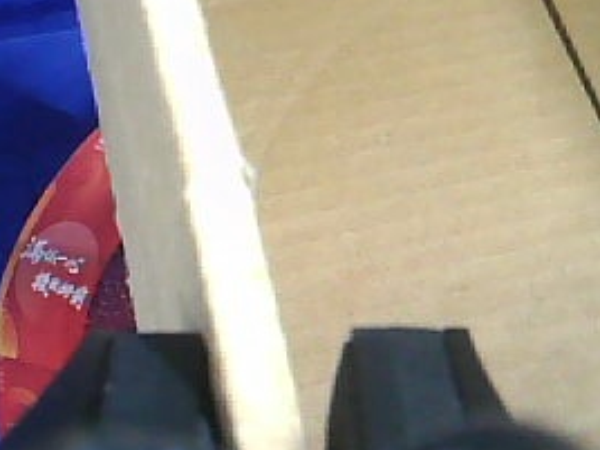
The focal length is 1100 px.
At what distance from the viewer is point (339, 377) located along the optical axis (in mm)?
107

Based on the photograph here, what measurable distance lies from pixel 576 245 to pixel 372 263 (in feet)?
0.210

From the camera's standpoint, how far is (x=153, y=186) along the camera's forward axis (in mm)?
134

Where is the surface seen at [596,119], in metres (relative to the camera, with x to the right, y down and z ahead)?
(0.095, -0.034, 0.358)

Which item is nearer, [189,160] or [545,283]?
[189,160]

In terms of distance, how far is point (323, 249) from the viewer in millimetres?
324

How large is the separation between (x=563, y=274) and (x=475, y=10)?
9.2 cm

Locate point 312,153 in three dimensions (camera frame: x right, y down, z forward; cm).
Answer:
(0.4, -2.1, 33.6)

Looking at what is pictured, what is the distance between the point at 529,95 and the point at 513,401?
10.0 cm

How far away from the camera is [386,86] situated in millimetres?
348

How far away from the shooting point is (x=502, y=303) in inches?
12.86

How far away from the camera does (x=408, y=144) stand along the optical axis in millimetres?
343

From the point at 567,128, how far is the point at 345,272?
0.091 m

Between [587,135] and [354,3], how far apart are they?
8.5 cm

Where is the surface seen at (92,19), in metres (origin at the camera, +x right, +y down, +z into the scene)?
(-0.035, -0.034, 0.181)

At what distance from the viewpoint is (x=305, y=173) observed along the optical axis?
33.3 cm

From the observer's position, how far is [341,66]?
13.71 inches

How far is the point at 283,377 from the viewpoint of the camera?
9.9 centimetres

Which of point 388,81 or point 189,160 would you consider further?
point 388,81

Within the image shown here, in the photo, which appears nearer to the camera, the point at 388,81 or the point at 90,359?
the point at 90,359

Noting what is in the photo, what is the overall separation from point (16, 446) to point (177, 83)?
37 millimetres
